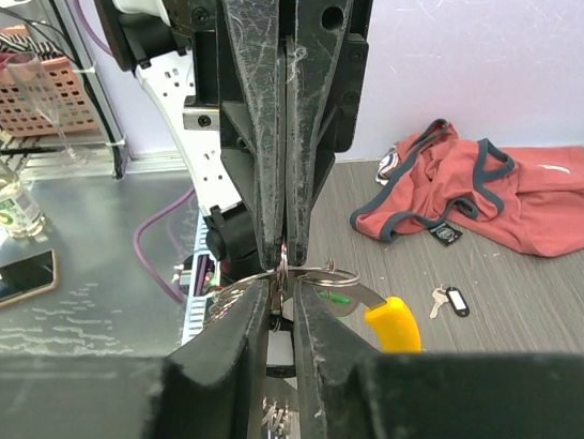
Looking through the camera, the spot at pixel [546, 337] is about 21.4 inches away.
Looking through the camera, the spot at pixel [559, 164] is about 29.2 inches away.
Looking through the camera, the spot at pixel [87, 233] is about 27.9 inches away.
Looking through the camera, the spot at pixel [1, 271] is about 25.5 inches away.
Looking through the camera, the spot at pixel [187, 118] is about 7.6 inches away.
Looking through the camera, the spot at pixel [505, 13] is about 27.0 inches away.
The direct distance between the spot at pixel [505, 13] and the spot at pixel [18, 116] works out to 36.7 inches.
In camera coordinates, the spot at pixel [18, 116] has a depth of 34.0 inches.
